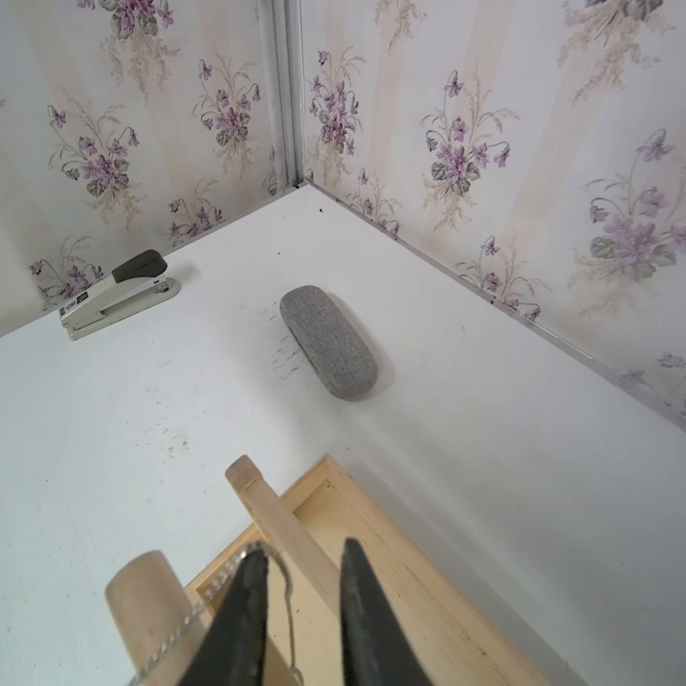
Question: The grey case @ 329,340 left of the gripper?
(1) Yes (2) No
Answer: 2

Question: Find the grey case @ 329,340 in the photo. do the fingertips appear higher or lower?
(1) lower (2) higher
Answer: 1

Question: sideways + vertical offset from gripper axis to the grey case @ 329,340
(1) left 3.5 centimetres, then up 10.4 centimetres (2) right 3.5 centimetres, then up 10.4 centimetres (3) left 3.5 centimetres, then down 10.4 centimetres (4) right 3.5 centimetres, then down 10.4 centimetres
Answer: 4

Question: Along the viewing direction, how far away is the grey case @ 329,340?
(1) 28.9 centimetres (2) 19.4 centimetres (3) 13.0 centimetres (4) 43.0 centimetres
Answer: 4

